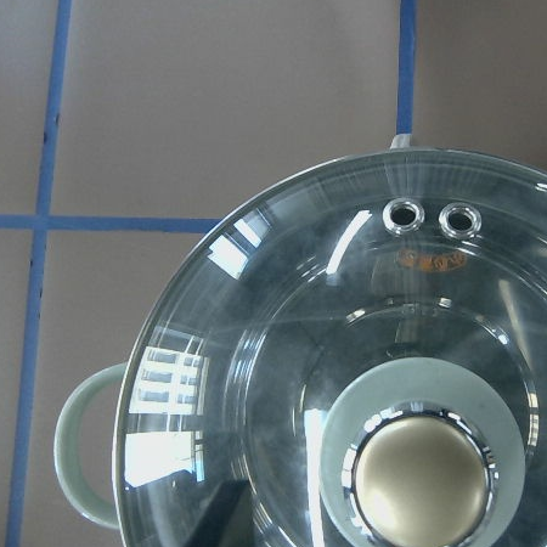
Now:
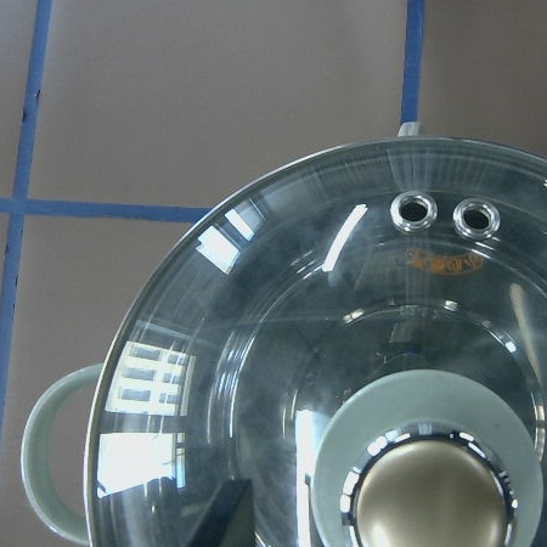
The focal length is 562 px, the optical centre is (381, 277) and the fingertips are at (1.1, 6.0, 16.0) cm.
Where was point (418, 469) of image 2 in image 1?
[410, 442]
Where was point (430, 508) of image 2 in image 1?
[421, 477]
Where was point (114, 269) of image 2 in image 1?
[132, 278]
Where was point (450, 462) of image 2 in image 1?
[438, 436]
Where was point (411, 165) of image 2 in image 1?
[402, 174]
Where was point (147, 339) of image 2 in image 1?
[165, 343]
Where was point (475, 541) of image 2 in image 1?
[461, 506]
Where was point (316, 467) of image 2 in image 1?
[321, 447]
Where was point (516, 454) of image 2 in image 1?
[498, 431]
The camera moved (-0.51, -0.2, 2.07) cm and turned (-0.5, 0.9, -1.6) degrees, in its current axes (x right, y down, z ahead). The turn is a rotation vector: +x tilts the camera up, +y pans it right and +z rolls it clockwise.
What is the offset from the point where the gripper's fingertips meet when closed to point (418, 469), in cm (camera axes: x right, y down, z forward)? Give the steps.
Same point in image 1: (410, 442)
Lens distortion: small
With the camera's turn undone = (410, 442) rotated by (0.5, -0.9, 1.6) degrees = (397, 437)
Disparity in y = 437 − 469 = -32 px
Pixels from centre = 437 − 277 = 160 px
Depth = (focal length × move down − pixels from centre × move ahead) ÷ disparity = (562 × (-0.2) − 160 × 2.07) ÷ (-32) = (-112.4 − 331.2) ÷ (-32) = -443.6 ÷ (-32) = 13.9 cm
Right of the camera = (x − centre x) × depth ÷ focal length = (418 − 381) × 13.9 ÷ 562 = 0.9 cm
Down from the camera = (y − centre y) × depth ÷ focal length = (469 − 277) × 13.9 ÷ 562 = 4.7 cm
Offset = (right, down, depth) − fingertips = (0.9, 4.7, 13.9) − (1.1, 6.0, 16.0) = (-0.2, -1.3, -2.1) cm
Would closing now pinch that exact spot? maybe
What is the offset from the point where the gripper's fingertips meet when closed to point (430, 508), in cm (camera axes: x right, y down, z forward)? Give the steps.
Same point in image 1: (421, 477)
Lens distortion: small
With the camera's turn undone = (421, 477) rotated by (0.5, -0.9, 1.6) degrees = (407, 472)
Disparity in y = 472 − 508 = -36 px
Pixels from centre = 472 − 277 = 195 px
Depth = (focal length × move down − pixels from centre × move ahead) ÷ disparity = (562 × (-0.2) − 195 × 2.07) ÷ (-36) = (-112.4 − 403.65) ÷ (-36) = -516.05 ÷ (-36) = 14.3 cm
Right of the camera = (x − centre x) × depth ÷ focal length = (430 − 381) × 14.3 ÷ 562 = 1.2 cm
Down from the camera = (y − centre y) × depth ÷ focal length = (508 − 277) × 14.3 ÷ 562 = 5.9 cm
Offset = (right, down, depth) − fingertips = (1.2, 5.9, 14.3) − (1.1, 6.0, 16.0) = (0.1, -0.1, -1.7) cm
Would closing now pinch that exact spot? yes
